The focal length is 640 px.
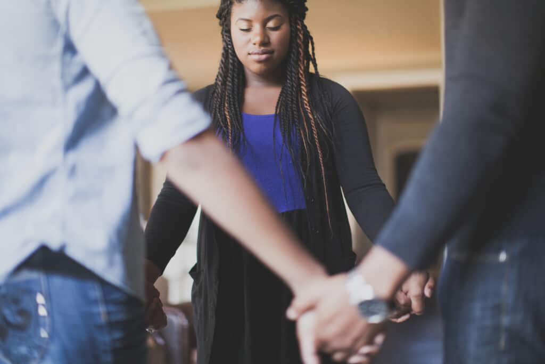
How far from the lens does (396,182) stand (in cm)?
1187

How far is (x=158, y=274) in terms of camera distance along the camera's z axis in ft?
4.50

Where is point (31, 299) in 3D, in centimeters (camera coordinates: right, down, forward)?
(-28, 14, 74)

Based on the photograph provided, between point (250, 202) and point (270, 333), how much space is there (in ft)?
2.48

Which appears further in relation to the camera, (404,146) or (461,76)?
(404,146)

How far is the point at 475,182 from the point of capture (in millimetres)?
784

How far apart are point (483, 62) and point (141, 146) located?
42 cm

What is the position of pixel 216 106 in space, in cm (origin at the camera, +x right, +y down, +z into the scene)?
(-13, -18, 153)

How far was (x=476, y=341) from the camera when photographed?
0.82m

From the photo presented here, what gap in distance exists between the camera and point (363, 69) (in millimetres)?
8539

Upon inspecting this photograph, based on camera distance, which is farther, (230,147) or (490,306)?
(230,147)

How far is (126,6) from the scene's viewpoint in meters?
0.74

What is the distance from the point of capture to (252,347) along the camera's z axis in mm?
1434

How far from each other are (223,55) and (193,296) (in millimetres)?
607

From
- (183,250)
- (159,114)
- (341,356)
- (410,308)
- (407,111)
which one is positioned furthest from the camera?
(407,111)

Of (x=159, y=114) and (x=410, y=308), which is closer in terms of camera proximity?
(x=159, y=114)

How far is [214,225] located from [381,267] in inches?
26.0

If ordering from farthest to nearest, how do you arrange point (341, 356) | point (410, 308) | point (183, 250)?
point (183, 250) → point (410, 308) → point (341, 356)

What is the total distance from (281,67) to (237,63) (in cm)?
12

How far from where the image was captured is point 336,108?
148 centimetres

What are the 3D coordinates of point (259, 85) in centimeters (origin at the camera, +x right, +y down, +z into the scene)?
(-3, -23, 155)

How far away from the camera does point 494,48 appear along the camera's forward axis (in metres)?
0.77

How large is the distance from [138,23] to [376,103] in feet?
32.9
